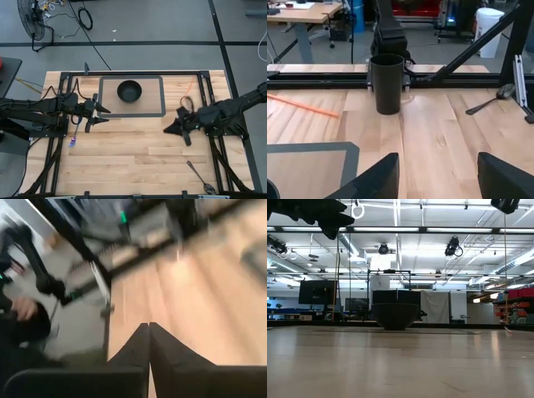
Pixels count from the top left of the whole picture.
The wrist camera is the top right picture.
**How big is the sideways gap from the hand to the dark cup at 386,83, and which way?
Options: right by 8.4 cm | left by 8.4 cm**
left by 8.4 cm

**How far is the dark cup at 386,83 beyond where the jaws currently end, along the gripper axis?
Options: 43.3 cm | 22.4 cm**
43.3 cm

